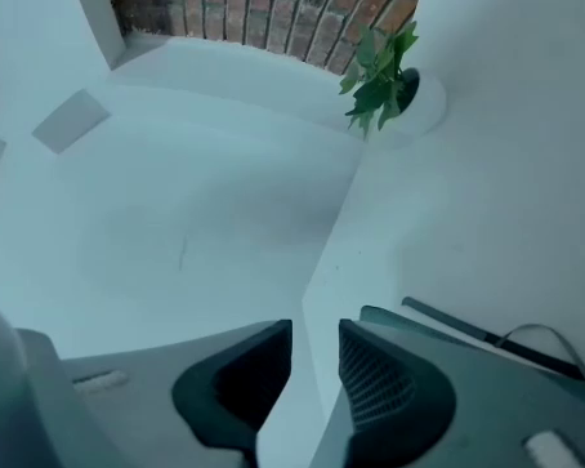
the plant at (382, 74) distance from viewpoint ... 4.4 inches
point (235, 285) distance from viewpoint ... 19.5 inches
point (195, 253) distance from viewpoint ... 19.1 inches
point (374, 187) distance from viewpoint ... 9.2 inches
